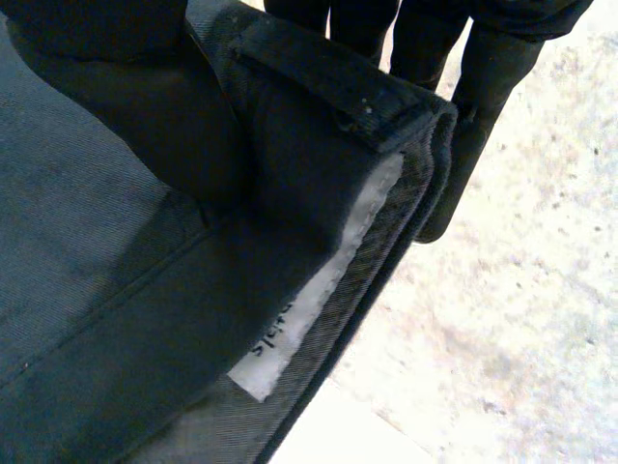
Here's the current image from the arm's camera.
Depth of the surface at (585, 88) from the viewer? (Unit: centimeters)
Approx. 45.8 cm.

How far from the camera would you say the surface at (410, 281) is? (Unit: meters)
Approx. 0.547 m.

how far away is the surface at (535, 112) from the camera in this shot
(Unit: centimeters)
Approx. 47.9 cm.

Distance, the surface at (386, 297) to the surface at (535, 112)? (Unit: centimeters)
Approx. 31.3 cm.

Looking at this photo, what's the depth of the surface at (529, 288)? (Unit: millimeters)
Approx. 494 mm.

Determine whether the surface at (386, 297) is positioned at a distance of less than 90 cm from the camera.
Yes.

